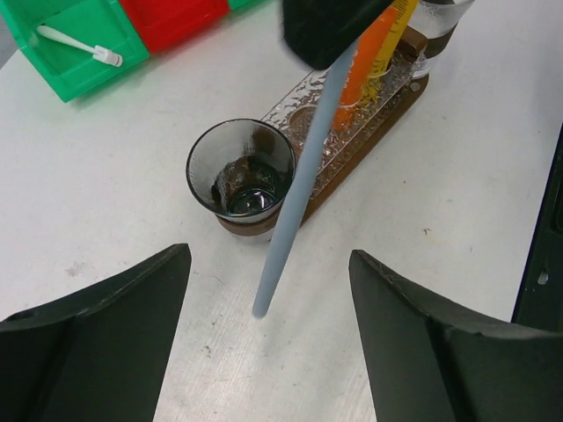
Operator: What is the Euclidean distance between point (298, 268) and point (508, 279), in m? Number only.
Robot: 0.221
Operator: Between point (377, 305) and point (45, 386), how far is it, in m? Number only.
Robot: 0.086
Operator: I need to know: is point (398, 212) over 0.7 m from the camera?
Robot: no
Operator: Which of point (45, 386) and point (46, 248) is the camera farther from?
Robot: point (46, 248)
Operator: Say the depth of point (508, 279). Use m. Number only.
Robot: 0.359
Operator: Tell me whether point (377, 305) is closer to the camera than point (295, 401).
Robot: yes
